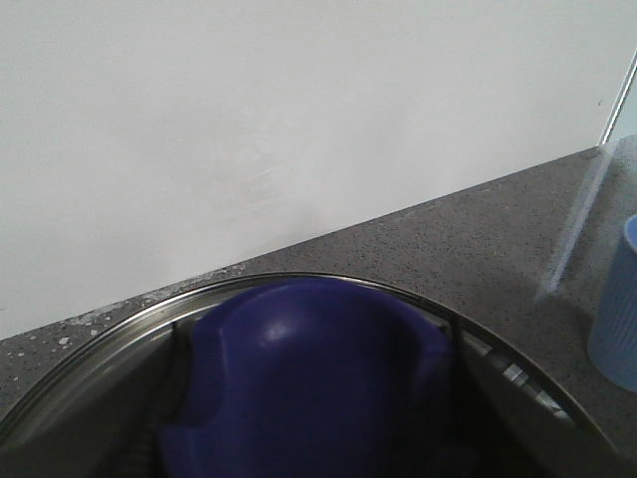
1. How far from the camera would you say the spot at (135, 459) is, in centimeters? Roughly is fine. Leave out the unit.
7
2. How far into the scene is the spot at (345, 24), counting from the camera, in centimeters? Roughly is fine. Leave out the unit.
36
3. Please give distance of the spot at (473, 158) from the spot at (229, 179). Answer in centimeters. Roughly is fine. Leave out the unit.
28
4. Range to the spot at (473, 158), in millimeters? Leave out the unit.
531
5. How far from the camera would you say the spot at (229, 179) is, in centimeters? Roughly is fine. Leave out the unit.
38
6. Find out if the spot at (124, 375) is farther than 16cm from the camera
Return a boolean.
False
